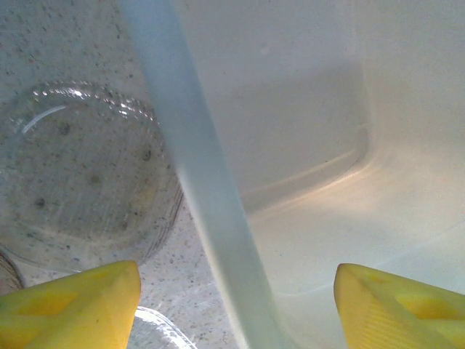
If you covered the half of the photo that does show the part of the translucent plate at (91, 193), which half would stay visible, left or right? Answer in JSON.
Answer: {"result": "right"}
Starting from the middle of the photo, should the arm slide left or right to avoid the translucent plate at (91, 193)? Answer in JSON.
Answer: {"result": "right"}
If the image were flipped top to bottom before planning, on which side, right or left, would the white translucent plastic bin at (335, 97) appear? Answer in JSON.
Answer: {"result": "right"}
